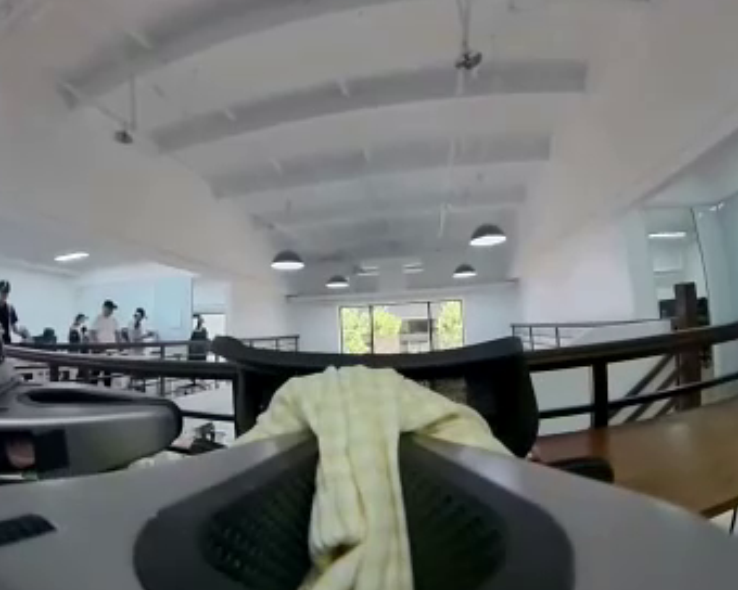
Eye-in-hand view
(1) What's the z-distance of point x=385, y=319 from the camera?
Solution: 672 centimeters
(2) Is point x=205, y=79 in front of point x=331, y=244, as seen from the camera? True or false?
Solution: true
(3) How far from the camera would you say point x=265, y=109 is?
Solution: 354 centimeters
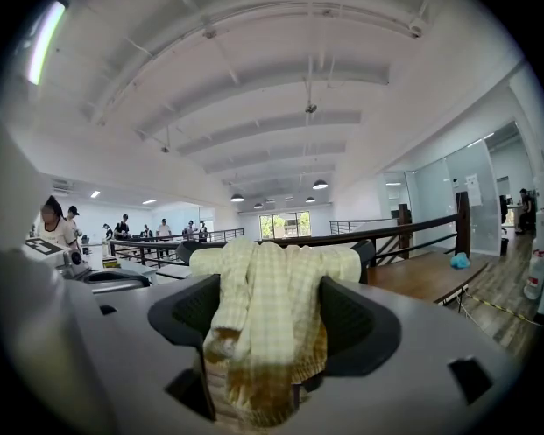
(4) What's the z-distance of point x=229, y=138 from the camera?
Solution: 337 centimeters
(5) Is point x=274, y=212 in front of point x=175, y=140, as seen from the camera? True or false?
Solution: false
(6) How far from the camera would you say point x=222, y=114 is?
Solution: 252 centimeters
